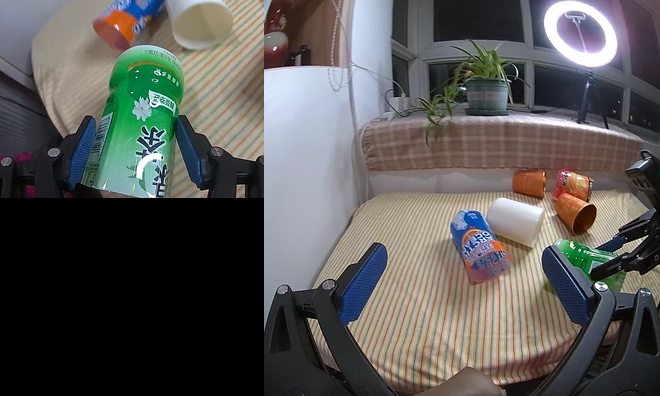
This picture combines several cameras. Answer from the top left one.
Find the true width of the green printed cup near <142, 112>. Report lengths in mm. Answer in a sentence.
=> The real width of the green printed cup near <142, 112> is roughly 48 millimetres.
